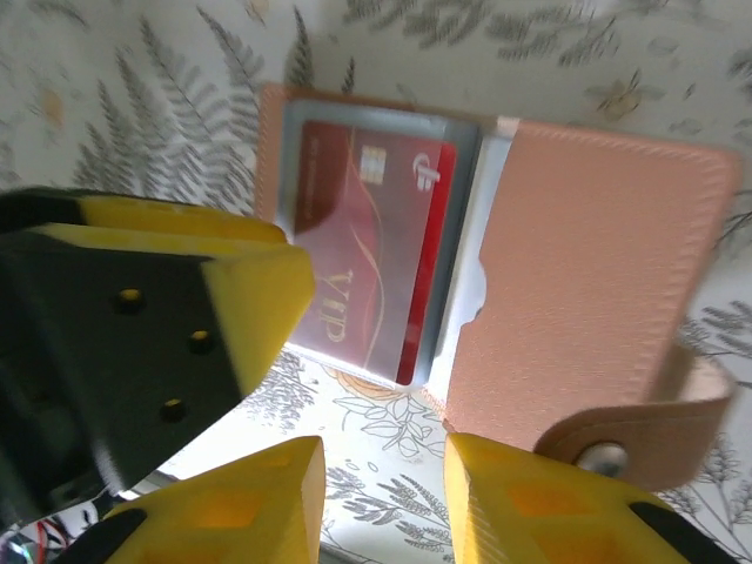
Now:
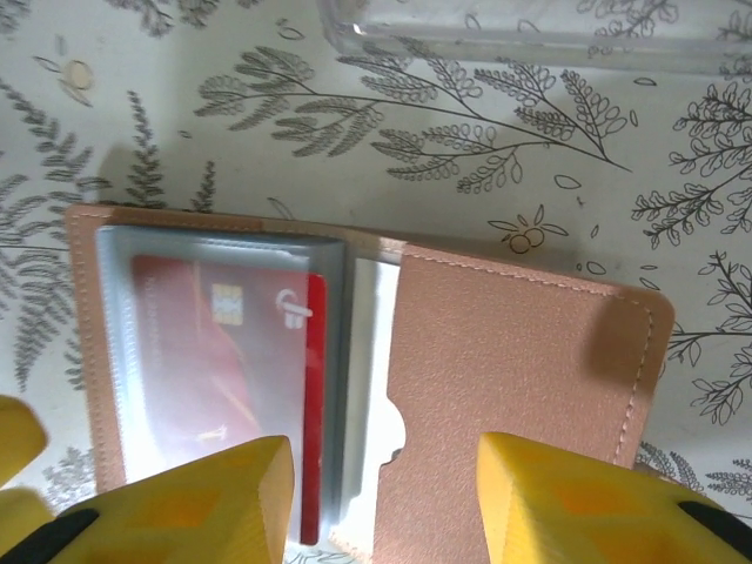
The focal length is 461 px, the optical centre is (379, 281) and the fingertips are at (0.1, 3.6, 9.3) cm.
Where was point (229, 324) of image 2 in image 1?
[371, 183]
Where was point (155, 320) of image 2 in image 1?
[313, 176]
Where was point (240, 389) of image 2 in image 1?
[370, 239]
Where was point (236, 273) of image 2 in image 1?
[384, 138]
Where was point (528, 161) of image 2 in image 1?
[626, 28]
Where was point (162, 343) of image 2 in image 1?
[315, 197]
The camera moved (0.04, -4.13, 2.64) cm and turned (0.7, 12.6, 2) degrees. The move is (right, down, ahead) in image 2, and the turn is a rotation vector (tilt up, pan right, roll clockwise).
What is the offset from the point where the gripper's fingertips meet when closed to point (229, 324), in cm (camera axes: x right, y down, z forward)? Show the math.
Same point in image 1: (371, 183)
Lens distortion: small
Without the rotation = (371, 183) rotated by (-0.7, -12.6, -2) degrees = (264, 188)
Parallax in y = 188 − 324 = -136 px
Pixels from centre = 188 − 281 = -93 px
Depth = (focal length × move down − pixels from centre × move ahead) ÷ parallax = (461 × (-4.13) − (-93) × 2.64) ÷ (-136) = (-1903.93 − (-245.52)) ÷ (-136) = -1658.41 ÷ (-136) = 12.2 cm
Right of the camera = (x − centre x) × depth ÷ focal length = (229 − 379) × 12.2 ÷ 461 = -4.0 cm
Down from the camera = (y − centre y) × depth ÷ focal length = (324 − 281) × 12.2 ÷ 461 = 1.1 cm
Offset = (right, down, depth) − fingertips = (-4.0, 1.1, 12.2) − (0.1, 3.6, 9.3) = (-4.1, -2.5, 2.9) cm
Between the fingers? no
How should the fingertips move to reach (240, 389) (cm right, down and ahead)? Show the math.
Same point in image 1: (370, 239)
Lens distortion: small
Without the rotation = (370, 239) rotated by (-0.7, -12.6, -2) degrees = (265, 246)
Parallax in y = 246 − 389 = -143 px
Pixels from centre = 246 − 281 = -35 px
Depth = (focal length × move down − pixels from centre × move ahead) ÷ parallax = (461 × (-4.13) − (-35) × 2.64) ÷ (-143) = (-1903.93 − (-92.4)) ÷ (-143) = -1811.53 ÷ (-143) = 12.7 cm
Right of the camera = (x − centre x) × depth ÷ focal length = (240 − 379) × 12.7 ÷ 461 = -3.8 cm
Down from the camera = (y − centre y) × depth ÷ focal length = (389 − 281) × 12.7 ÷ 461 = 3.0 cm
Offset = (right, down, depth) − fingertips = (-3.8, 3.0, 12.7) − (0.1, 3.6, 9.3) = (-3.9, -0.6, 3.4) cm
Between the fingers? no
